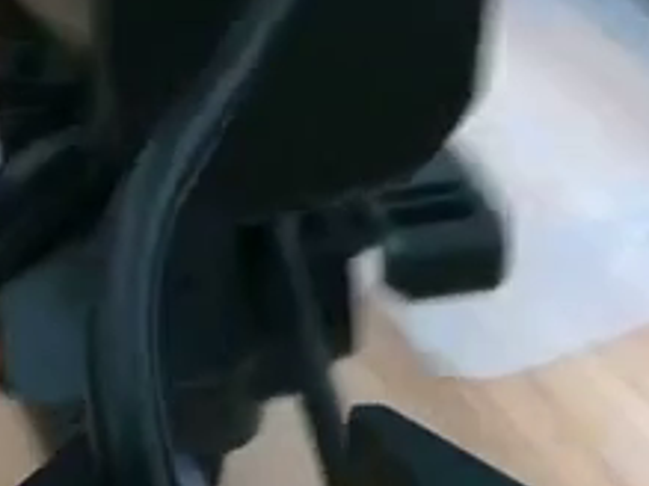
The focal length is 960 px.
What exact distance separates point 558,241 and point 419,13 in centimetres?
18.6

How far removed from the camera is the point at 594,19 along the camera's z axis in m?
0.489

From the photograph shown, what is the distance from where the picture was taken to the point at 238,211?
0.141 m

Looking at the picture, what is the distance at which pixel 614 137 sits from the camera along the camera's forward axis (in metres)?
0.488

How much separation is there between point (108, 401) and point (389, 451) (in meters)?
0.028

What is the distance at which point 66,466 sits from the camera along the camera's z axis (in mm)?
82

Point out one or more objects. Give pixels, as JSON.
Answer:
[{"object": "black cable", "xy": [134, 330]}]

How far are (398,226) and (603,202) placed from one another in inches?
9.27

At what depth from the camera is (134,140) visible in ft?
0.415

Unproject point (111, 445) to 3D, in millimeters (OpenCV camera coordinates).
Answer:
(-19, 18, 84)

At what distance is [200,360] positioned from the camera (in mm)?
175

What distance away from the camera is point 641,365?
1.243 ft

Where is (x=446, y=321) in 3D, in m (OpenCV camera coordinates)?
(0.041, 0.028, 0.350)

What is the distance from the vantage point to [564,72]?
525 mm
